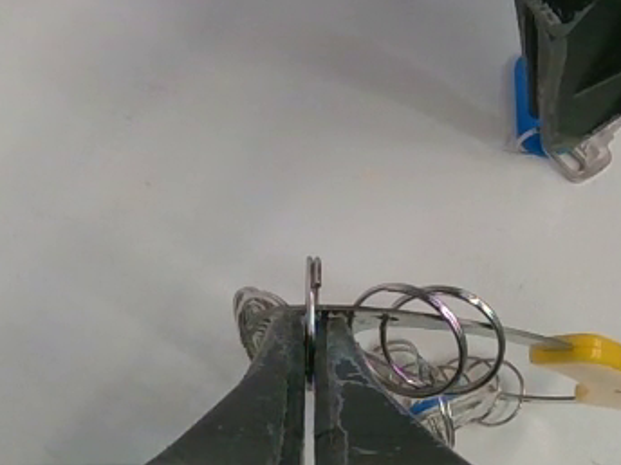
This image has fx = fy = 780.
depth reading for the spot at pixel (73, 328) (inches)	11.1
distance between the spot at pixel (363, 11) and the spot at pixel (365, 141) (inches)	2.5
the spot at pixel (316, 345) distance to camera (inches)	5.0
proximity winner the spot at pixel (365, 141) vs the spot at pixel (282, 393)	spot at pixel (282, 393)
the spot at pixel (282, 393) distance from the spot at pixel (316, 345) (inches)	0.9
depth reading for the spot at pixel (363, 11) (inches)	13.0
